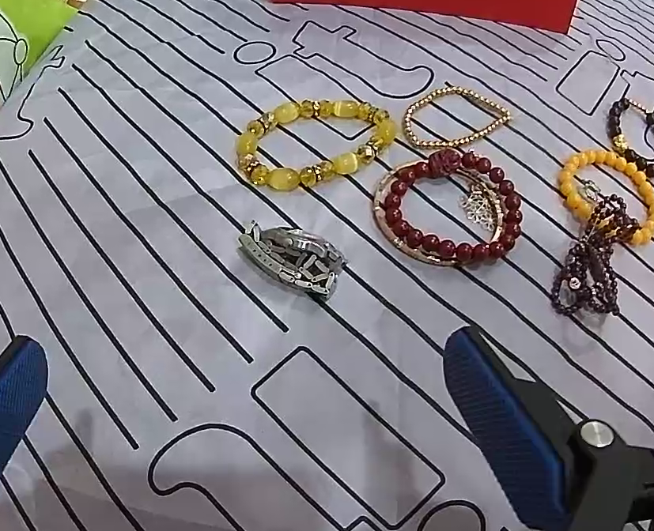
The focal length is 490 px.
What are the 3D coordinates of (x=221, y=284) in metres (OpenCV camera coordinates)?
(-0.044, 0.008, 0.201)

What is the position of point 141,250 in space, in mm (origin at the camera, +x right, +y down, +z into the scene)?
(-83, -6, 207)

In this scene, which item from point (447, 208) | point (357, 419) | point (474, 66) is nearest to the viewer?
point (357, 419)

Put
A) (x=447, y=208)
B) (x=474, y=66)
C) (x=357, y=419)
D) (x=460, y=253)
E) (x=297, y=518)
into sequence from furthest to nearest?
1. (x=474, y=66)
2. (x=447, y=208)
3. (x=460, y=253)
4. (x=357, y=419)
5. (x=297, y=518)

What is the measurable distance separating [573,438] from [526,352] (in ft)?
0.391

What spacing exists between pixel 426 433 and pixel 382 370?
0.100 ft

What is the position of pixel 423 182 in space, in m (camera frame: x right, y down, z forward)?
(0.048, -0.039, 0.233)

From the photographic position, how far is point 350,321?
195 mm

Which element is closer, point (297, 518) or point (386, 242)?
point (297, 518)

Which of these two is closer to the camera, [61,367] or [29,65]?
[61,367]

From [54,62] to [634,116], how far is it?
390mm

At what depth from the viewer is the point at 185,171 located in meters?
0.229

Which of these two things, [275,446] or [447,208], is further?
[447,208]

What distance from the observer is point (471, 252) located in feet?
0.668

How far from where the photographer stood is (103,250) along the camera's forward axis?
0.673ft

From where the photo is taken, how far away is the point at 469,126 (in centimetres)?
25.2

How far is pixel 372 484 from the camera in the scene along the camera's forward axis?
16.2 centimetres

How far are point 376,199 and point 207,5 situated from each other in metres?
0.203

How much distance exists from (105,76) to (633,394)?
0.334 m

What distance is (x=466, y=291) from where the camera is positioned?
204 mm

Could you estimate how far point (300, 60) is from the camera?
0.892 ft

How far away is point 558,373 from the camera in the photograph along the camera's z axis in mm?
185

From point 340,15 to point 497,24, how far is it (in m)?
0.115
